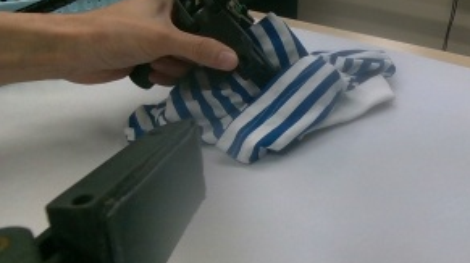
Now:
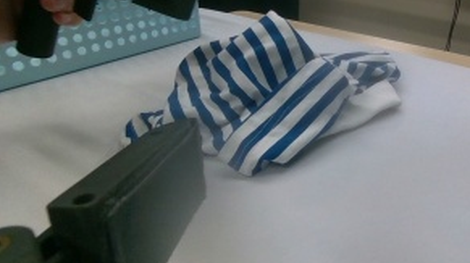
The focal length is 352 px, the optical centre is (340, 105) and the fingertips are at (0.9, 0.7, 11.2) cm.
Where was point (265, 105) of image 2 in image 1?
[261, 97]
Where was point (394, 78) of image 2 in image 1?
[389, 73]
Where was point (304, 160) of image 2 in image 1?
[299, 149]
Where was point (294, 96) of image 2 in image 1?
[288, 88]
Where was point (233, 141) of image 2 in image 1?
[231, 130]
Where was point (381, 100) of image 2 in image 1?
[376, 95]
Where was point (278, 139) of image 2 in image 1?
[273, 128]
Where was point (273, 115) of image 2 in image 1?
[269, 106]
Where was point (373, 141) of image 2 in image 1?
[368, 134]
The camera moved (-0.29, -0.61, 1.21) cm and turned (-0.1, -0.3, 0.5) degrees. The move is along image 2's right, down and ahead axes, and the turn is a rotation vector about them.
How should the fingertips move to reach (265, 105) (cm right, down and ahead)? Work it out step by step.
In image 1: (261, 97)
Lens distortion: small
With the camera's turn undone = (261, 97) rotated by (0.1, 0.3, -0.5) degrees = (263, 97)
Shift in y = 97 - 105 = -8 px, too small to triangulate
Estimated depth ~ 26.9 cm
Right of the camera = (x - centre x) * depth / focal length = (265 - 340) * 26.9 / 352 = -5.7 cm
Down from the camera = (y - centre y) * depth / focal length = (105 - 105) * 26.9 / 352 = 0.0 cm
From the fingertips = (right, down, depth) - fingertips = (-5.7, 0.0, 26.9) - (0.9, 0.7, 11.2) = (-6.6, -0.7, 15.7) cm
If I closed now, would that point be between the fingertips? no
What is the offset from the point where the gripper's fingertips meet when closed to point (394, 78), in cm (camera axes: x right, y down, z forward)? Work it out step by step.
In image 1: (389, 73)
Lens distortion: small
With the camera's turn undone = (389, 73) rotated by (0.1, 0.3, -0.5) degrees = (391, 72)
Shift in y = 72 - 78 = -6 px, too small to triangulate
Estimated depth ~ 37.4 cm
Right of the camera = (x - centre x) * depth / focal length = (394 - 340) * 37.4 / 352 = 5.7 cm
Down from the camera = (y - centre y) * depth / focal length = (78 - 105) * 37.4 / 352 = -2.9 cm
From the fingertips = (right, down, depth) - fingertips = (5.7, -2.9, 37.4) - (0.9, 0.7, 11.2) = (4.8, -3.6, 26.2) cm
If I closed now, would that point be between the fingertips? no
